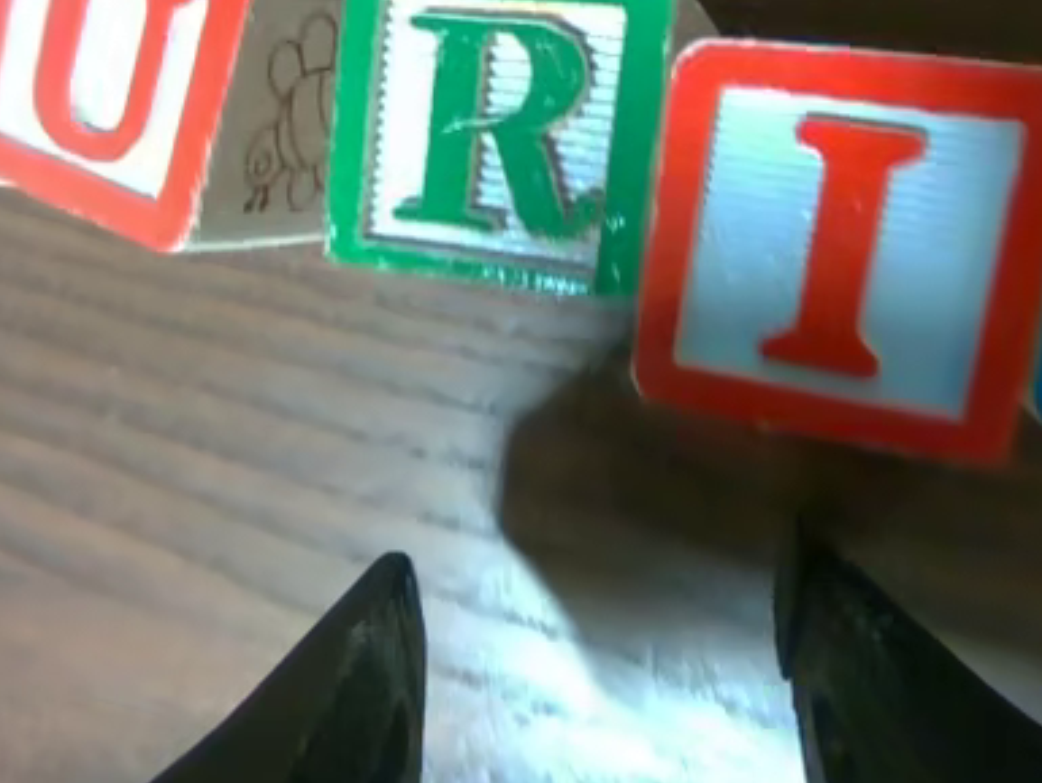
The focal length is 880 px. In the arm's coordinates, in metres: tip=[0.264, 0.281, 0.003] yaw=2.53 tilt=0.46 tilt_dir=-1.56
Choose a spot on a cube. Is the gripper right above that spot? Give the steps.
Cube: pixel (864, 174)
Where the gripper would land: (615, 574)
Gap right in the image ≈ 0.027 m
Gap up in the image ≈ 0.046 m
Image right, in the arm's axes = (cos(yaw), sin(yaw)) = (cos(2.53), sin(2.53)) = (-0.819, 0.574)
Image up, in the arm's axes = (-sin(yaw), cos(yaw)) = (-0.574, -0.819)
Move = gap right · image right + gap up · image up = 0.027 · (-0.819, 0.574) + 0.046 · (-0.574, -0.819) = (-0.049, -0.022) m
Goal = tip + move = (0.264, 0.281) + (-0.049, -0.022) = (0.215, 0.259) m
Length of the move = √((-0.049)² + (-0.022)²) = 0.054 m
Lined up (within 0.02 m)? 0.054 ≥ 0.02, so no
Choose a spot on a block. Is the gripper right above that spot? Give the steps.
Block: pixel (510, 52)
Where the gripper would land: (615, 574)
Gap right in the image ≈ -0.001 m
Gap up in the image ≈ 0.058 m
Image right, in the arm's axes = (cos(yaw), sin(yaw)) = (cos(2.53), sin(2.53)) = (-0.819, 0.574)
Image up, in the arm's axes = (-sin(yaw), cos(yaw)) = (-0.574, -0.819)
Move = gap right · image right + gap up · image up = -0.001 · (-0.819, 0.574) + 0.058 · (-0.574, -0.819) = (-0.032, -0.048) m
Goal = tip + move = (0.264, 0.281) + (-0.032, -0.048) = (0.232, 0.233) m
Length of the move = √((-0.032)² + (-0.048)²) = 0.058 m
Lined up (within 0.02 m)? 0.058 ≥ 0.02, so no
